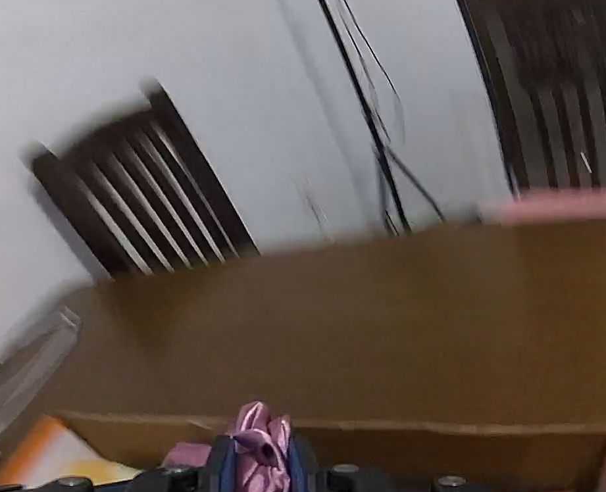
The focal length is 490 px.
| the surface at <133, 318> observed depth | 0.553 m |
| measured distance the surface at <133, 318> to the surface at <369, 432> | 0.423 m |
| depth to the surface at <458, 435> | 0.180 m |
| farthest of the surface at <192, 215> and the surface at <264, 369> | the surface at <192, 215> |
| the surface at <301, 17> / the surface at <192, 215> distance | 1.012 m |
